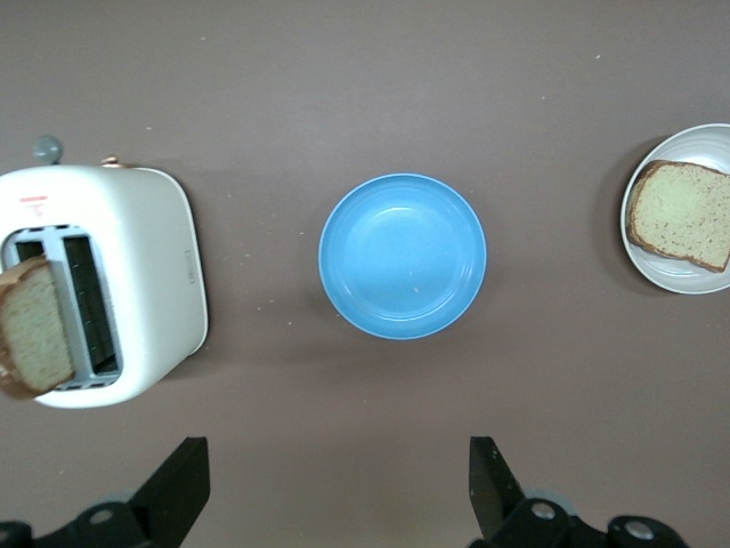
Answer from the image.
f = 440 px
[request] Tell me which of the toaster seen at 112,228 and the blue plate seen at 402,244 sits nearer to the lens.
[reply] the toaster
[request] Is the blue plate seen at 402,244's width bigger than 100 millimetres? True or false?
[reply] true
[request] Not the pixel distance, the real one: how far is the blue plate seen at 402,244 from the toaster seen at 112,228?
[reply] ~30.5 centimetres
